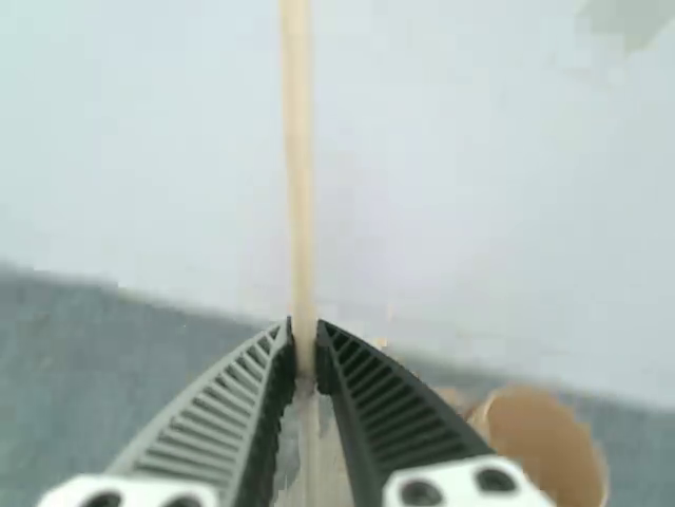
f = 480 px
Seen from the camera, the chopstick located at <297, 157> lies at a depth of 35.2cm.
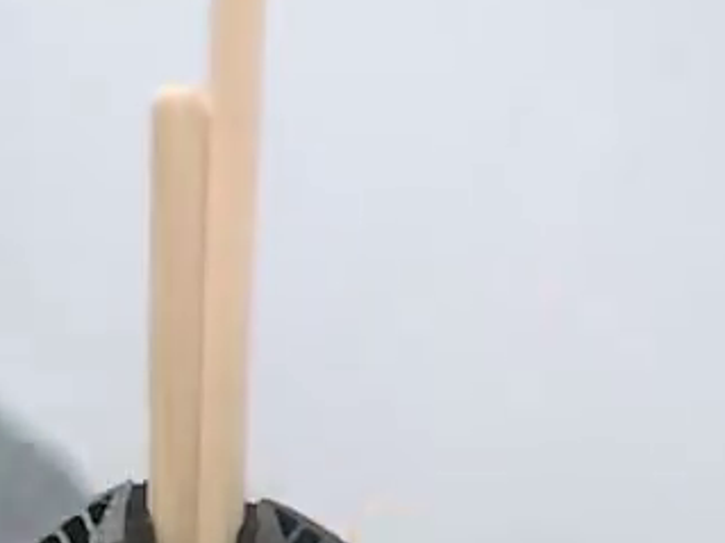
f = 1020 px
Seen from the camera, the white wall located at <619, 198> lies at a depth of 37.8cm.
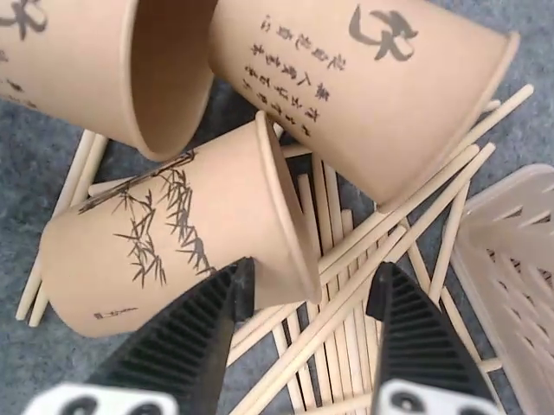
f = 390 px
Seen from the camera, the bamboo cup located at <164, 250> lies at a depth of 12.2cm.
